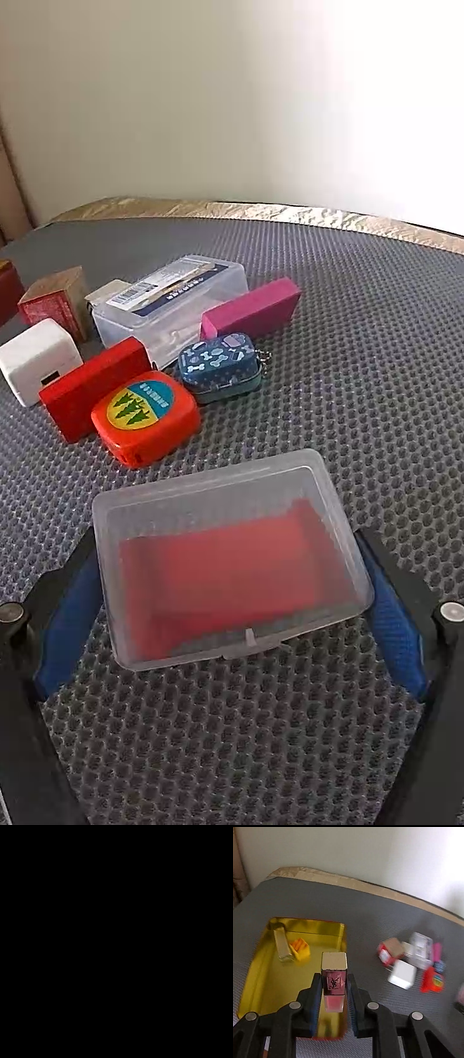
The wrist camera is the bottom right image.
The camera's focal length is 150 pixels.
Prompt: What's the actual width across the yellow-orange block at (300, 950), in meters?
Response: 0.038

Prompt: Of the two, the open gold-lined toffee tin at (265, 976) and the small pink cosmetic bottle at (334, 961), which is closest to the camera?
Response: small pink cosmetic bottle

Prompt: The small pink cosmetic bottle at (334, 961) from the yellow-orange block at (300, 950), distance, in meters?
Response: 0.197

